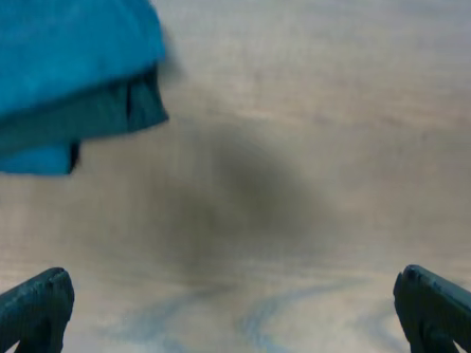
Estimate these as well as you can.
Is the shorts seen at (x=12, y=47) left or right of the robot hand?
Left.
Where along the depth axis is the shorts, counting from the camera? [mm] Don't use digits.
Three hundred twelve millimetres.
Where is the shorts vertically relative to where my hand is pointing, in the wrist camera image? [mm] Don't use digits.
Up thirty-one millimetres.
